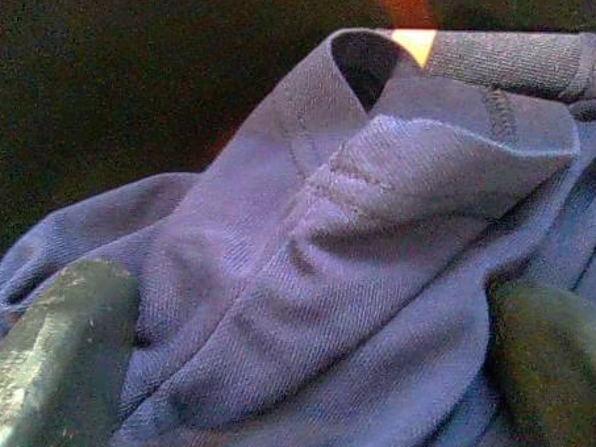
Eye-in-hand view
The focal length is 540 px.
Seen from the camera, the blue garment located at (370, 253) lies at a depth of 88 millimetres.
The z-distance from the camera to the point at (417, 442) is 84 millimetres.
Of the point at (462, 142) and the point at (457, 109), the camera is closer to the point at (462, 142).
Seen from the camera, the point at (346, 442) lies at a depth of 83 millimetres.
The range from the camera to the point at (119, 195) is 118 millimetres.
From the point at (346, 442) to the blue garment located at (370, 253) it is 30 millimetres.
